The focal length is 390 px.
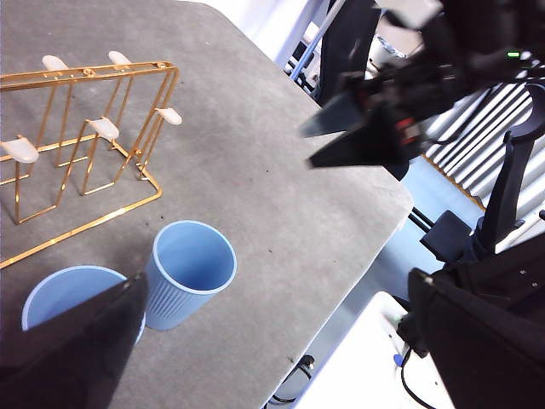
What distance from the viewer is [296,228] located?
0.647 metres

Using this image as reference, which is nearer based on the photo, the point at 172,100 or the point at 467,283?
the point at 467,283

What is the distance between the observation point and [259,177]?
687mm

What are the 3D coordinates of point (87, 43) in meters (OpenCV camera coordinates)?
(-0.334, -0.281, 0.677)

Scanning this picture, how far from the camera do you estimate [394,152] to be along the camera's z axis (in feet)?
1.023

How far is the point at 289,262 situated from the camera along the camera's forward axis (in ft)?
1.922

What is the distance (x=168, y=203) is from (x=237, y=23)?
88.2 centimetres

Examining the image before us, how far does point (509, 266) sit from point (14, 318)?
0.584 m

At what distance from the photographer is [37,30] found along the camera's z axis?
0.633 m

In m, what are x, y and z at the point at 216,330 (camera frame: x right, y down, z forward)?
(-0.072, 0.146, 0.453)

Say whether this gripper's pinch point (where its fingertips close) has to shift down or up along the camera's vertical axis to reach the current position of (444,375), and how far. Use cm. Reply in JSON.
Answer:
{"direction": "down", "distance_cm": 2.2}

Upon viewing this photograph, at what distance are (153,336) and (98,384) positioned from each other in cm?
33.5

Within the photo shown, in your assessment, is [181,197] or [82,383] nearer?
[82,383]

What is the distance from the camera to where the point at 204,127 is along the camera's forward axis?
702 mm

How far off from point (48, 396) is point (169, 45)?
0.850 m

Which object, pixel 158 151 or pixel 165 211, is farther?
pixel 158 151

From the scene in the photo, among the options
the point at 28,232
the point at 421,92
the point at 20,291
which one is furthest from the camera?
the point at 28,232

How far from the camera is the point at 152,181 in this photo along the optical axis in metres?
0.552

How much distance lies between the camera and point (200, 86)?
30.87 inches

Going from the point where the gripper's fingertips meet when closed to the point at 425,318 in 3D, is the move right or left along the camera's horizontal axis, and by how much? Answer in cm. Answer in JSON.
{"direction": "right", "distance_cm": 4.5}

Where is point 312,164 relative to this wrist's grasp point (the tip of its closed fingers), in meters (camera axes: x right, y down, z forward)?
(0.030, -0.064, 0.214)

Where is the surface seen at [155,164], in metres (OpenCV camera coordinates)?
(-0.184, -0.060, 0.577)

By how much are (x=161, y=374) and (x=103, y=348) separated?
324 mm

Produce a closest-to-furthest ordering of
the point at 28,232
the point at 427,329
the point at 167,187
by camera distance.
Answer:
the point at 427,329, the point at 28,232, the point at 167,187

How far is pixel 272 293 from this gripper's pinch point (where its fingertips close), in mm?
410

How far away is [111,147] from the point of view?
1.819 feet

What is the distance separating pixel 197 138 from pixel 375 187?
432mm
